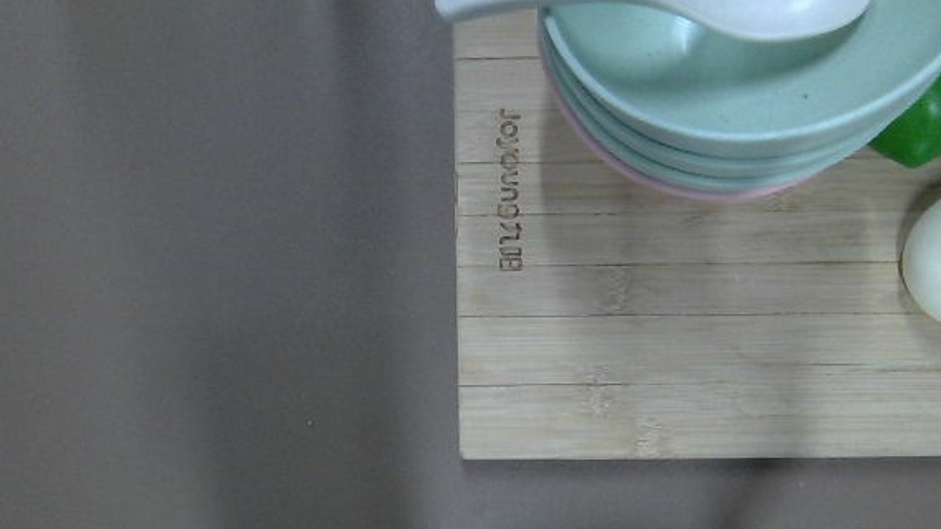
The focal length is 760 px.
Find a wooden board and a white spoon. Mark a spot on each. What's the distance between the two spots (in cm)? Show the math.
Wooden board: at (663, 328), depth: about 33.9 cm
White spoon: at (751, 9), depth: about 26.3 cm
Offset in the image plane: about 10.6 cm
Depth offset = 33.9 - 26.3 = 7.6 cm
Straight-line distance = sqrt(offset in the image plane^2 + depth offset^2) = sqrt(10.6^2 + 7.6^2) = 13.0 cm
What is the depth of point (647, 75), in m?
0.277
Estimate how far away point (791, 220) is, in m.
0.335
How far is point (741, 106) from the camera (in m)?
0.272
